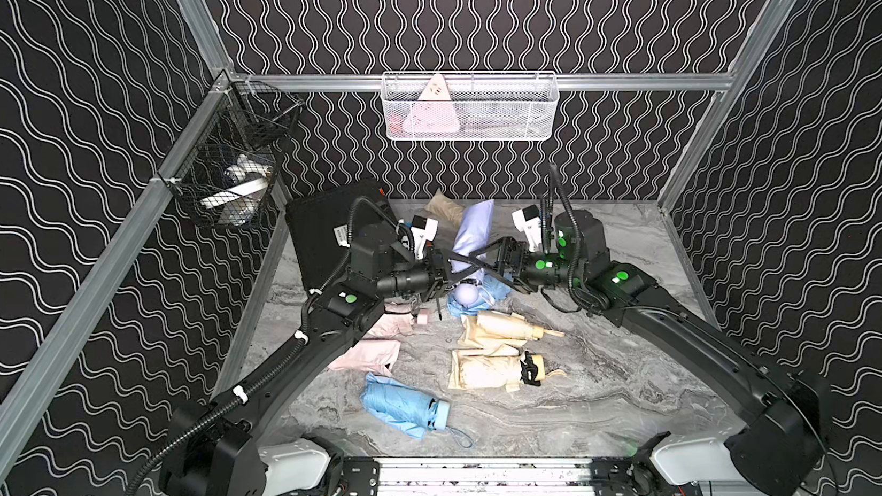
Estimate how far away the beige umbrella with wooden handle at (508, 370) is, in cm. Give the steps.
Edge pixels: (508, 348), (508, 392)
Physical span ≈ 9.3 cm
Span in the image = 392 - 348 = 44 px
Focal length ≈ 400 px
Distance = focal length * physical span / span in the image = 400 * 9.3 / 44 = 84.5 cm
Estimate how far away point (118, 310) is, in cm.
64.0
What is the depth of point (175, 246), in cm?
79.0
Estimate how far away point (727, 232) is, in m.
0.981
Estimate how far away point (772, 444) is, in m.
0.415
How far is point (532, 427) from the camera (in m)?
0.823
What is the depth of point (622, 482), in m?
0.755
